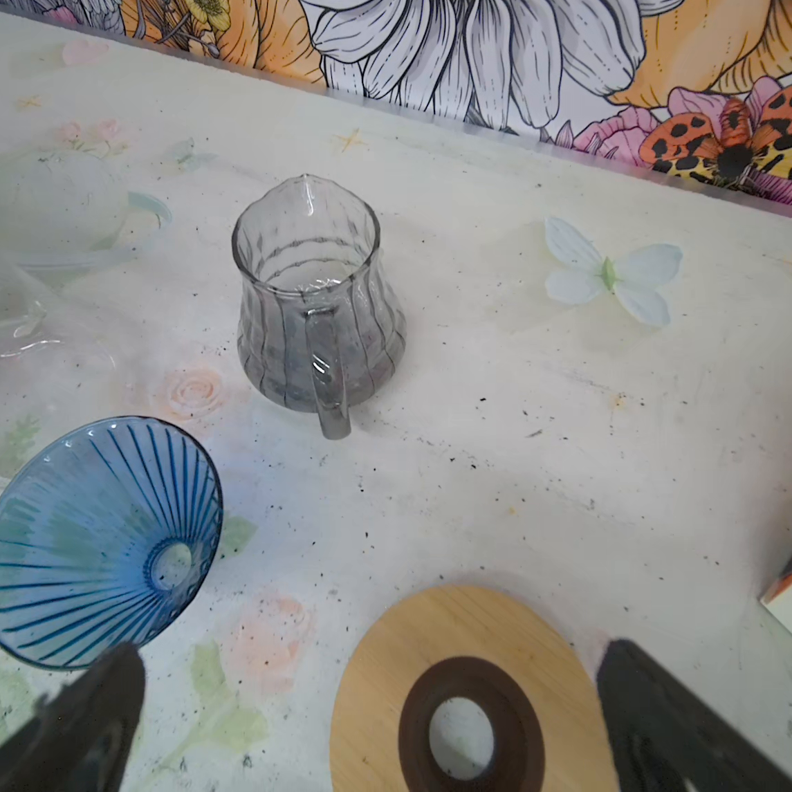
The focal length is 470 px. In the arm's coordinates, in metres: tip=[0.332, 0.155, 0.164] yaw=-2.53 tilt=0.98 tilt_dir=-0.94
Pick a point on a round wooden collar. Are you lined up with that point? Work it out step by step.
Round wooden collar: pixel (456, 643)
Going straight down, the gripper lands at: (376, 675)
Error right in the picture ≈ 0.037 m
Error up in the picture ≈ 0.012 m
Picture right, in the arm's axes = (cos(yaw), sin(yaw)) = (cos(-2.53), sin(-2.53)) = (-0.819, -0.574)
Picture up, in the arm's axes = (-sin(yaw), cos(yaw)) = (0.574, -0.819)
Move = error right × picture right + error up × picture up = 0.037 × (-0.819, -0.574) + 0.012 × (0.574, -0.819) = (-0.023, -0.031) m
Goal = tip + move = (0.332, 0.155) + (-0.023, -0.031) = (0.309, 0.124) m
Length of the move = √((-0.023)² + (-0.031)²) = 0.039 m
Lined up (within 0.02 m)? 0.039 ≥ 0.02, so no
